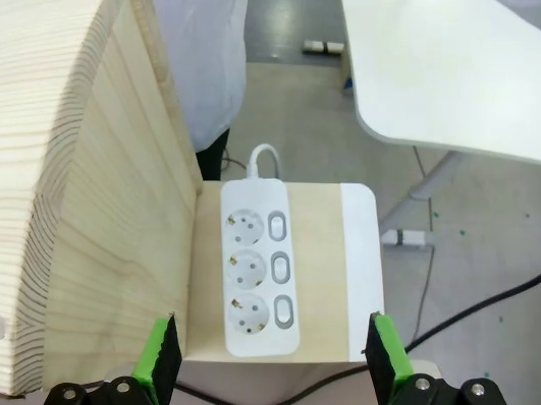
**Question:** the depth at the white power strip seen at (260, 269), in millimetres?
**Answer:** In camera coordinates, the white power strip seen at (260, 269) has a depth of 346 mm.

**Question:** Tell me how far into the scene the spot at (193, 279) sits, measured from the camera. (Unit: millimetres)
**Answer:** The spot at (193, 279) sits 381 mm from the camera.

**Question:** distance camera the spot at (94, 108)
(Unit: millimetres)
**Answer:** The distance from the camera to the spot at (94, 108) is 137 mm.

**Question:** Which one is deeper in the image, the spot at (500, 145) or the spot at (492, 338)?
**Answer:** Seen from the camera, of the spot at (492, 338) and the spot at (500, 145) the further one is the spot at (492, 338).

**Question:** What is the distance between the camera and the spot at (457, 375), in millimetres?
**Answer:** The spot at (457, 375) lies at roughly 1185 mm from the camera.

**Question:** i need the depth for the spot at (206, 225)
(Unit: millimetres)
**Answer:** The estimated depth of the spot at (206, 225) from the camera is 403 mm.

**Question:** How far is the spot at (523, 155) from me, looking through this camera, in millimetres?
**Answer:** In camera coordinates, the spot at (523, 155) has a depth of 536 mm.

